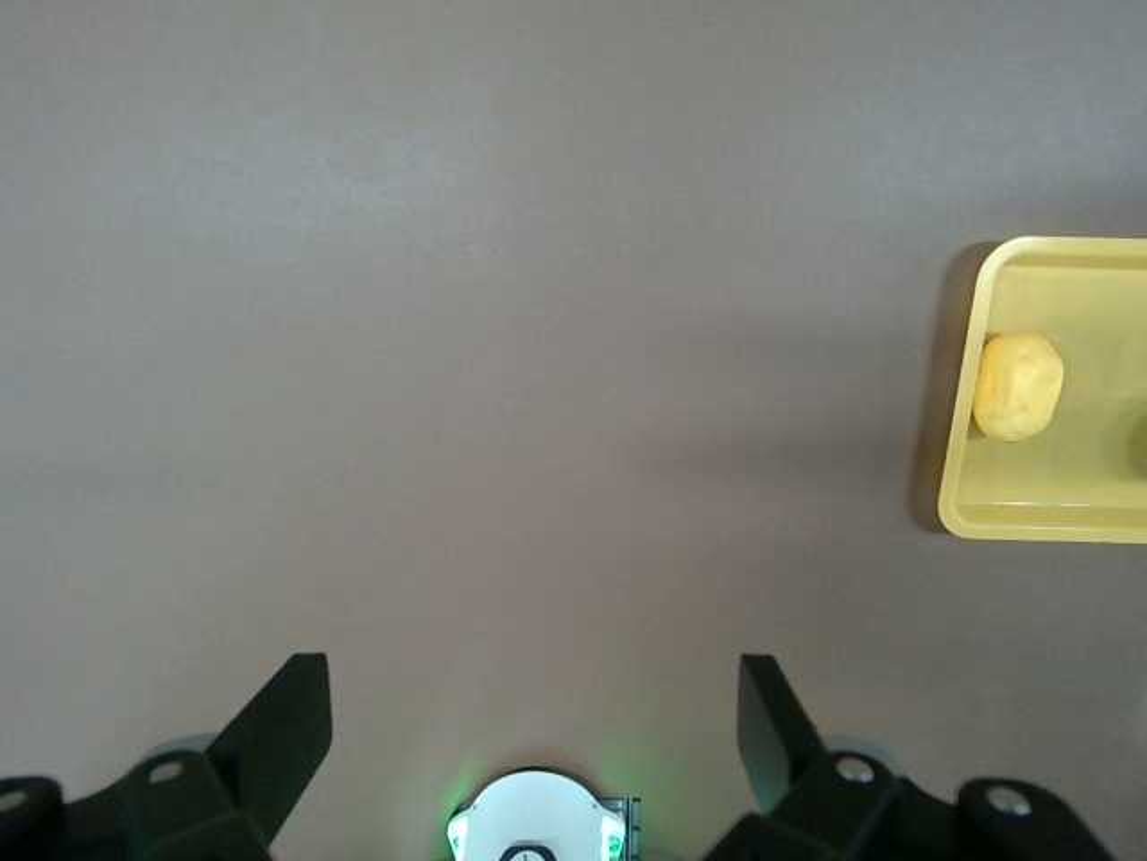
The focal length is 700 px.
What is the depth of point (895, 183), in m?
0.565
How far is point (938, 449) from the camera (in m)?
0.622
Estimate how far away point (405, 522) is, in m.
0.653
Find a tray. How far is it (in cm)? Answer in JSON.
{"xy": [1049, 522], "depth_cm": 62.4}
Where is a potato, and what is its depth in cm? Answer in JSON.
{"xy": [1020, 386], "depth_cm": 56.8}
